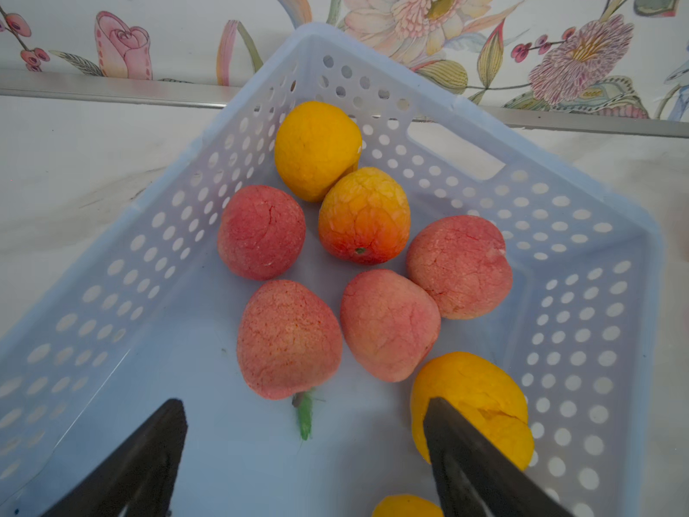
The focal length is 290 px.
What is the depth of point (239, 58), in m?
0.27
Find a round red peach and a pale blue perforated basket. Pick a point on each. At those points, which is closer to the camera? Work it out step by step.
Round red peach: at (289, 347), depth: about 14.3 cm
Pale blue perforated basket: at (142, 309), depth: about 17.6 cm
Comparison: 14.3 < 17.6
Answer: round red peach
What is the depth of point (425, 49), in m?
0.28
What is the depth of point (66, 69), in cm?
26.8
